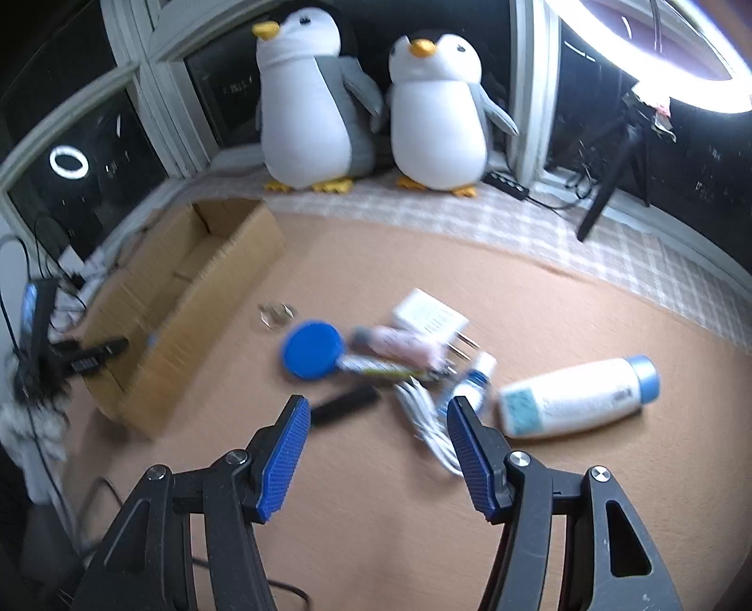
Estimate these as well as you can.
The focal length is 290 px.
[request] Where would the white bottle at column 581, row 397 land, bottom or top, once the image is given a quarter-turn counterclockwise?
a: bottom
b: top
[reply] b
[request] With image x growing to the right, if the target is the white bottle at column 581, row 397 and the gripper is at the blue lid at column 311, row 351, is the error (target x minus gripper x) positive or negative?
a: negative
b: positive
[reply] b
